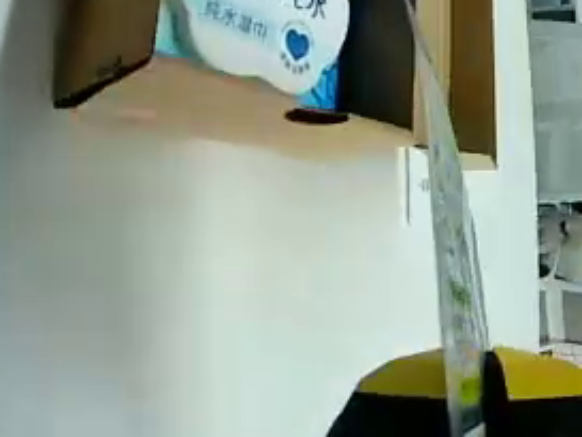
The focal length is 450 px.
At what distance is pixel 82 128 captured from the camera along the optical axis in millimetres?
185

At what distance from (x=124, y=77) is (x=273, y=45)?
0.278ft

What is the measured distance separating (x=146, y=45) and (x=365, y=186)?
0.263 meters

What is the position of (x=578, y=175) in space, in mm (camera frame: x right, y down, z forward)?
(650, -86, 874)

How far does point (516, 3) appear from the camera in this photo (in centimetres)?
78.0

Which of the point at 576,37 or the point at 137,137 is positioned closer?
the point at 137,137

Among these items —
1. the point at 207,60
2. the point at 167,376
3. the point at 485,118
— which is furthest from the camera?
the point at 485,118

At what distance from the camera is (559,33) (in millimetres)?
897

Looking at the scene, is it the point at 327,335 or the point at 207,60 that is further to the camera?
the point at 327,335

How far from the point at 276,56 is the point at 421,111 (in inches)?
3.50

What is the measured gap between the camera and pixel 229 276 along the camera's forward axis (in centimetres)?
25.1

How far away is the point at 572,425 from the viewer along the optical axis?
0.066 m

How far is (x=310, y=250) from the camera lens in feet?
0.994

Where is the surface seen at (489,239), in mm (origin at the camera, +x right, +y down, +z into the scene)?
(274, 34, 589)

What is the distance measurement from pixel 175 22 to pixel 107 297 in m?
0.121

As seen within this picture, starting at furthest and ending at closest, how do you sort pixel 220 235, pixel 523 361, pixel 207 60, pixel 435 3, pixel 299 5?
pixel 435 3 > pixel 220 235 > pixel 299 5 > pixel 207 60 > pixel 523 361

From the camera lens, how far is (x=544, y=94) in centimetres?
91.6

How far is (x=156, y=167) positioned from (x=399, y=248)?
0.808 ft

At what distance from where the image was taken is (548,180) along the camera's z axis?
0.904 metres

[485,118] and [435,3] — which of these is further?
[485,118]

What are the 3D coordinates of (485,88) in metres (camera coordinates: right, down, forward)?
(0.163, -0.111, 0.347)

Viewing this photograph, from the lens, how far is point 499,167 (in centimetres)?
64.0

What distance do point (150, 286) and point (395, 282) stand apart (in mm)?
238
